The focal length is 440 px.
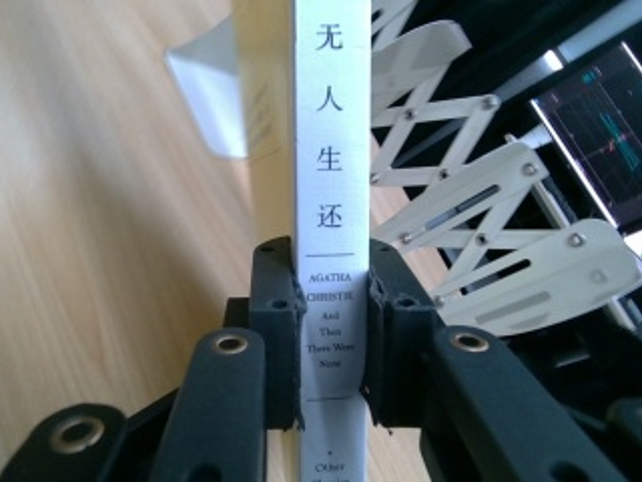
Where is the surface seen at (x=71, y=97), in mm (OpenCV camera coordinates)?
(-128, -74, 212)

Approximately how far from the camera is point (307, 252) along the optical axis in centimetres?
8.4

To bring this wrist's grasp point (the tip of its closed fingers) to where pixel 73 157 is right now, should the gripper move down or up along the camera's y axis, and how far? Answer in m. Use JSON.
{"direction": "up", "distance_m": 0.046}

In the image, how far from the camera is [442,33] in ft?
0.953

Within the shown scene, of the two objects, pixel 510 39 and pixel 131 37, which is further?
pixel 510 39

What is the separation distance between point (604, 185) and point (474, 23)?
795mm

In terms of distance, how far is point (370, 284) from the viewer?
0.274 feet

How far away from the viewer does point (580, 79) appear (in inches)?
69.41

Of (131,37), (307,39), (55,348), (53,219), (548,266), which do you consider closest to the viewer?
(307,39)

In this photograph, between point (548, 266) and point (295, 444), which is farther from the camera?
point (548, 266)

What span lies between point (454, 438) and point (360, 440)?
26 millimetres

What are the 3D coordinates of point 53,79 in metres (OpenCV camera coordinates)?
(-0.135, -0.082, 0.208)

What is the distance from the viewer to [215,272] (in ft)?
0.773

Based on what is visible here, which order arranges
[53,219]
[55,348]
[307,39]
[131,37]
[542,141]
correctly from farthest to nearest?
[542,141]
[131,37]
[53,219]
[55,348]
[307,39]

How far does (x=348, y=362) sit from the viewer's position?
86 mm

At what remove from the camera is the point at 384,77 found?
1.067ft

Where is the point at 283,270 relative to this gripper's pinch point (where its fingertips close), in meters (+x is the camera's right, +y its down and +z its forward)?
(-0.007, -0.001, -0.024)

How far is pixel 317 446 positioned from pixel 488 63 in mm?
2100

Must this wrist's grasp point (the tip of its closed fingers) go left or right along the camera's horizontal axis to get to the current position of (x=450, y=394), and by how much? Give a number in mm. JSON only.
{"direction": "right", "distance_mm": 19}

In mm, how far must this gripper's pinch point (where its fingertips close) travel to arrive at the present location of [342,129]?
42

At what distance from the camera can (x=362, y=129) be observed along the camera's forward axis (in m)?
0.082

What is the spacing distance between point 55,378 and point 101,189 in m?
0.091

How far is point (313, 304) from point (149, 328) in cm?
12.8

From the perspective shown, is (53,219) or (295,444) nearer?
(295,444)

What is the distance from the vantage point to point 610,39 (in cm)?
178.1

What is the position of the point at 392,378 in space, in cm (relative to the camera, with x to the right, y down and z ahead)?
(1.2, 2.4, 7.7)

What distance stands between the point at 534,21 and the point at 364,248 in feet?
6.912
